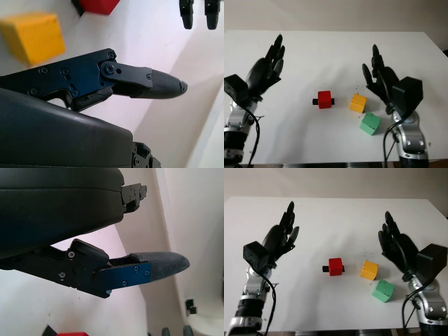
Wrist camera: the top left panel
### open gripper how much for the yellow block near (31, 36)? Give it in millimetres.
65 millimetres

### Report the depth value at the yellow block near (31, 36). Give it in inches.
6.3 inches

